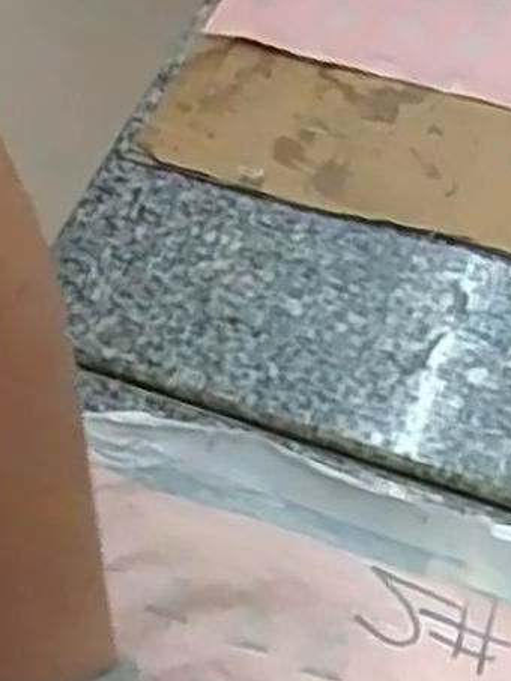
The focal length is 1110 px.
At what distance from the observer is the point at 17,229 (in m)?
0.317

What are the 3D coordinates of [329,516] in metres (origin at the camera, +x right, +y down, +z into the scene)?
(0.036, 0.083, 0.536)

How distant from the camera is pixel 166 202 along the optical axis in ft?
2.081

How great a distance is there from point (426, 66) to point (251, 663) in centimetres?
35.4

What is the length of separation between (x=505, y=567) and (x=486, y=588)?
0.014 meters

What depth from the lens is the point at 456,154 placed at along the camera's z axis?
0.627m

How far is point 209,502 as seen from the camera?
55.0 cm

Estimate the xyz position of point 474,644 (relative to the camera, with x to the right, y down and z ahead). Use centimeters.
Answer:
(9.8, 13.6, 49.9)

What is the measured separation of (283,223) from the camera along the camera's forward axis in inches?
24.44

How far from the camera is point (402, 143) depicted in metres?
0.634

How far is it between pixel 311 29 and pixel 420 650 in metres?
0.372

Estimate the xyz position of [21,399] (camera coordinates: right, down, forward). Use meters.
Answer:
(-0.066, 0.016, 0.329)

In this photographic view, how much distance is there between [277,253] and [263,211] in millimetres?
30

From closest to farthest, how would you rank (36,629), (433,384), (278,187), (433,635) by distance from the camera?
1. (36,629)
2. (433,635)
3. (433,384)
4. (278,187)

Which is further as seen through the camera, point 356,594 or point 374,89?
point 374,89

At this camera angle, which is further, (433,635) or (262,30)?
(262,30)

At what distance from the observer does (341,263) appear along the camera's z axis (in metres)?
0.603

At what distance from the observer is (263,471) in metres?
0.545

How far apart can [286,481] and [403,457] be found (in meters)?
0.059

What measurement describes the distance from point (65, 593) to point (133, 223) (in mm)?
313

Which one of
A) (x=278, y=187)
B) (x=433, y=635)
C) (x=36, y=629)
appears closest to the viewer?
(x=36, y=629)

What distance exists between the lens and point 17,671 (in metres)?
0.352

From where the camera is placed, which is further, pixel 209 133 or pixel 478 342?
pixel 209 133
